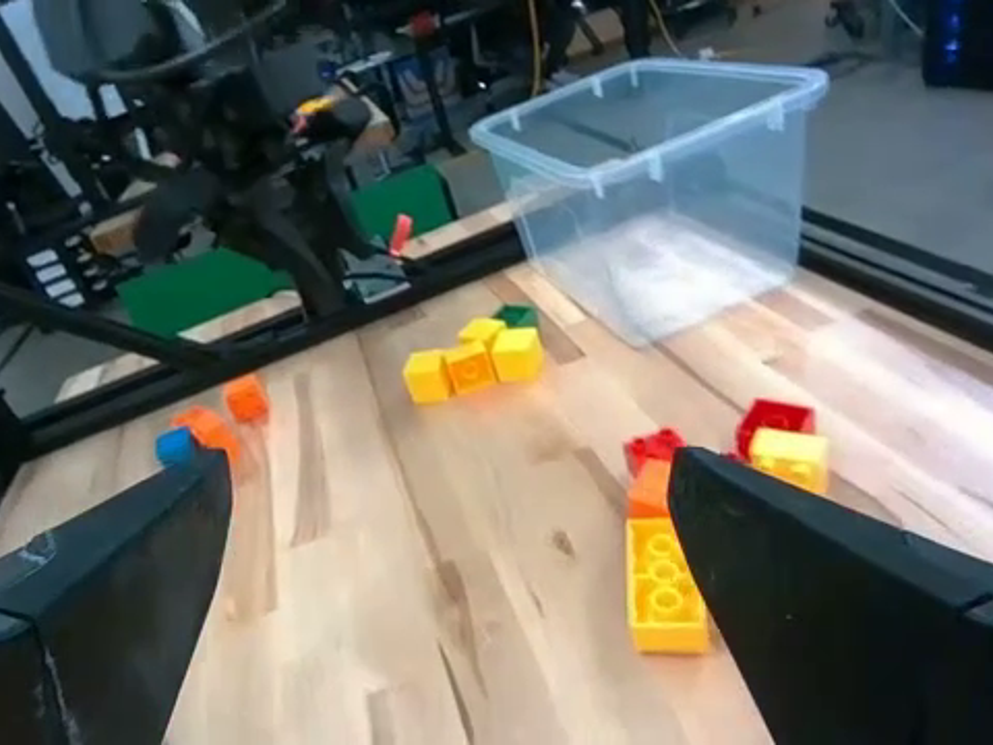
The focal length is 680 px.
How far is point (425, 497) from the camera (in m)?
0.45
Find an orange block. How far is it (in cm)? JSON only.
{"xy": [646, 495], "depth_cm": 34.7}
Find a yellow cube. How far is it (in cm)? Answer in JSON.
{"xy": [789, 454], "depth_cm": 33.8}
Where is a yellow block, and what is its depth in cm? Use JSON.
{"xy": [665, 603], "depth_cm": 31.0}
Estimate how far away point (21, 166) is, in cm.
197.7
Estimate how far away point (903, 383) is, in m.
0.39
